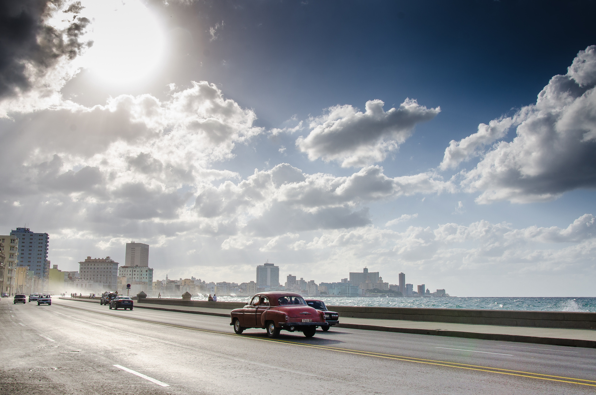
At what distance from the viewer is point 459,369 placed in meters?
9.15

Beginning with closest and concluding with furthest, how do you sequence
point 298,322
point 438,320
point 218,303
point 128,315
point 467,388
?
point 467,388 < point 298,322 < point 438,320 < point 128,315 < point 218,303

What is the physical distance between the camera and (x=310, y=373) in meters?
8.64

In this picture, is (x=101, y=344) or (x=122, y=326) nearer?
(x=101, y=344)

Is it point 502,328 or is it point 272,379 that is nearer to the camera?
point 272,379

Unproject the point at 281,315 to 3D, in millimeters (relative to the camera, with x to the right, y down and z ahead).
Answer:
(-596, 4255, 15570)

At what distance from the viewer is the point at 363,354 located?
11.5 metres

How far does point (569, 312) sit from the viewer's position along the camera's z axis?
18.6m

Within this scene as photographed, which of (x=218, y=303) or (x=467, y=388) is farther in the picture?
(x=218, y=303)

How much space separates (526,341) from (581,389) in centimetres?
909

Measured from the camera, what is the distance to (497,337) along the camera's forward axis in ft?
53.5

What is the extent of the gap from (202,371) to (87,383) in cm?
217

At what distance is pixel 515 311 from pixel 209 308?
29141mm

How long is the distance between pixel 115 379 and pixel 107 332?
11333 millimetres

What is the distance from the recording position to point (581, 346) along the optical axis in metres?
14.2

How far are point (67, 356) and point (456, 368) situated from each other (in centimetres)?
963

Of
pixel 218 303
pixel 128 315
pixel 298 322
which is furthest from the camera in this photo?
pixel 218 303

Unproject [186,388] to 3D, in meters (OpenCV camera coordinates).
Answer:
(-1.86, 3.18, 7.16)

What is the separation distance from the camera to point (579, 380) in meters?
8.15

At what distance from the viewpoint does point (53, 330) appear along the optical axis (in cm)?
1931

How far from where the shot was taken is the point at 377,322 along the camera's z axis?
76.5 ft

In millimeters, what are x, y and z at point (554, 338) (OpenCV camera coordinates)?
(8839, 4848, 14836)

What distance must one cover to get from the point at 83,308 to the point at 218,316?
20.4 meters
